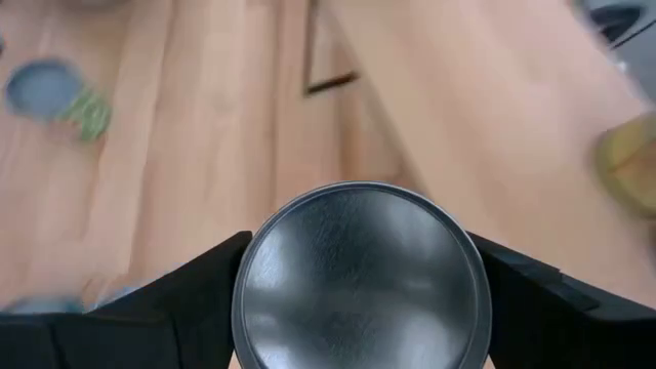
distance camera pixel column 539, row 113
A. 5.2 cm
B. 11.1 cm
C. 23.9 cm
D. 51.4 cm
C.
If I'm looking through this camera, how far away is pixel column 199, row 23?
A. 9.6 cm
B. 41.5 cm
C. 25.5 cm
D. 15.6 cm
B.
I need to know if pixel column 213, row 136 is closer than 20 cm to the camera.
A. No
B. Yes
A.
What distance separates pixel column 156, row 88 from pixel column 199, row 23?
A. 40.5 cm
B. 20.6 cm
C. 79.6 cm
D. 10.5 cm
D.
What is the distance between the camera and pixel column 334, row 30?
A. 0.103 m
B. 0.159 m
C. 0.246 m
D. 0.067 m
C.
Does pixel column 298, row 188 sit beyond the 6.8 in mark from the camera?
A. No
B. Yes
B.
